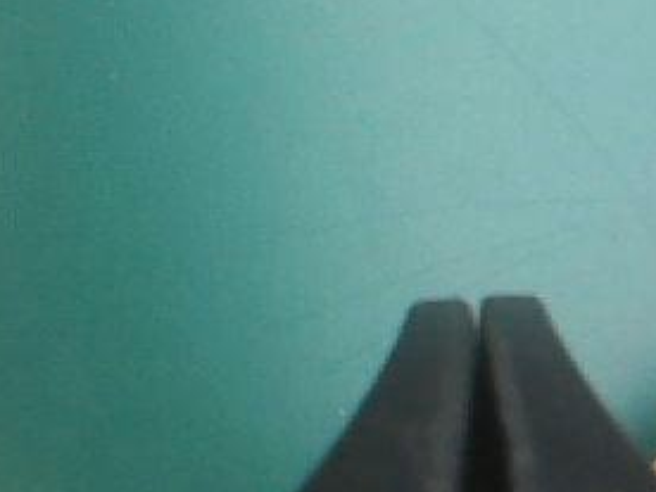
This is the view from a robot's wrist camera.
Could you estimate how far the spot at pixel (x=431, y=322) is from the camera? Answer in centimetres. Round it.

11 cm

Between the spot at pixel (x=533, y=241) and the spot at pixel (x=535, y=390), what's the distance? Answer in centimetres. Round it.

32 cm

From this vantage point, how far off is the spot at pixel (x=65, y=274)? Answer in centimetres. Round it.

42 cm

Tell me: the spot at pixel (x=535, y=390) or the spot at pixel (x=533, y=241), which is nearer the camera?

The spot at pixel (x=535, y=390)

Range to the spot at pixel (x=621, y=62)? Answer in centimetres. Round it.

43 cm

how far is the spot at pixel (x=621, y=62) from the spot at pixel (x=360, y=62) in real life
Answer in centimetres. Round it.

10 cm

